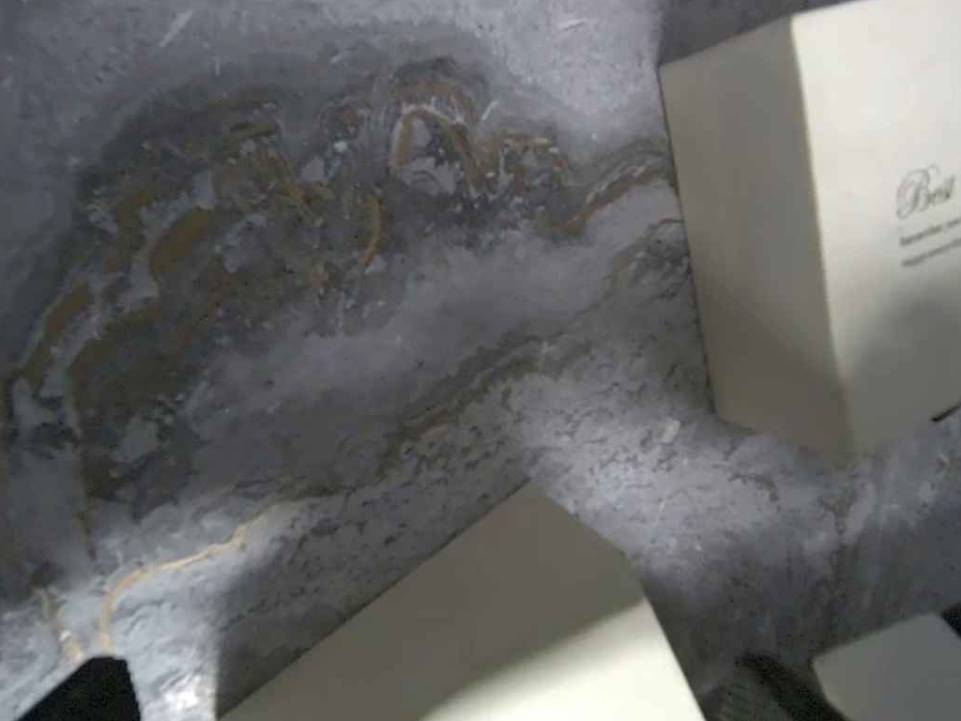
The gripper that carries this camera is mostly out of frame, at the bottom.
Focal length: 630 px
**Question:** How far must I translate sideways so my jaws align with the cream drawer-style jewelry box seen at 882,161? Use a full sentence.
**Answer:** For the fingers to line up with the cream drawer-style jewelry box seen at 882,161, the hand should shift 8.4 centimeters to the right.

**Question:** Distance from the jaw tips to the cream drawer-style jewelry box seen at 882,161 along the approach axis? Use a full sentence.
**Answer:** The forward distance from the fingertips along the gripper's pointing direction to the cream drawer-style jewelry box seen at 882,161 is 5.7 centimeters.

